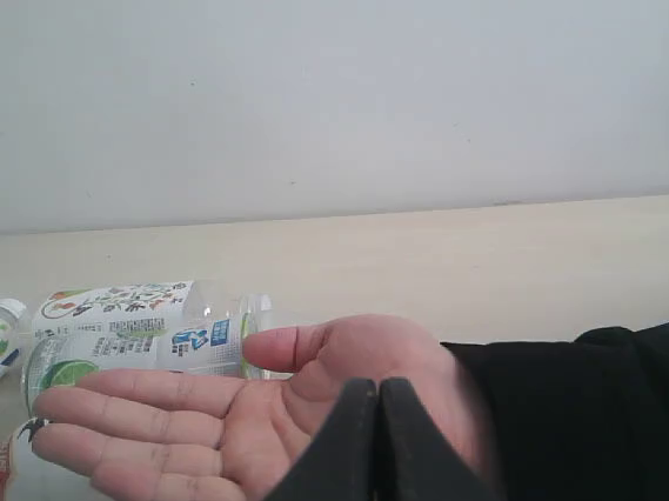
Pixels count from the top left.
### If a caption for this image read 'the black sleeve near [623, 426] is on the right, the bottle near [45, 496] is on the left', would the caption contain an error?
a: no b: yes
a

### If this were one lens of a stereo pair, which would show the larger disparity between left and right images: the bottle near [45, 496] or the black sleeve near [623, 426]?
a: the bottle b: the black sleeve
b

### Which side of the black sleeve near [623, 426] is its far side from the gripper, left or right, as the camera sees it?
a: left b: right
b

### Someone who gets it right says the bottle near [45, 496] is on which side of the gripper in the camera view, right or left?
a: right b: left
b

